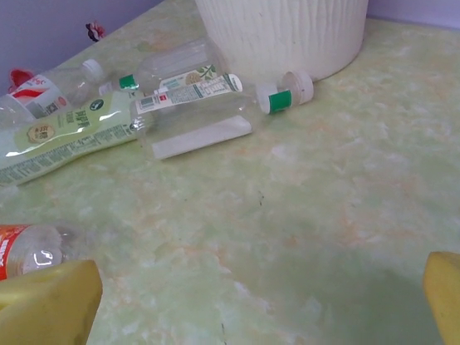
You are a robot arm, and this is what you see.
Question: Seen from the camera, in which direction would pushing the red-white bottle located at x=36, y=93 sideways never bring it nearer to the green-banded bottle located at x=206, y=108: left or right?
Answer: left

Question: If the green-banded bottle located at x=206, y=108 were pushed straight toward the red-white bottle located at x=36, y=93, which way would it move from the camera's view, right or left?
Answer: left

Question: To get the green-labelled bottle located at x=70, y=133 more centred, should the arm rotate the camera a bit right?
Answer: no

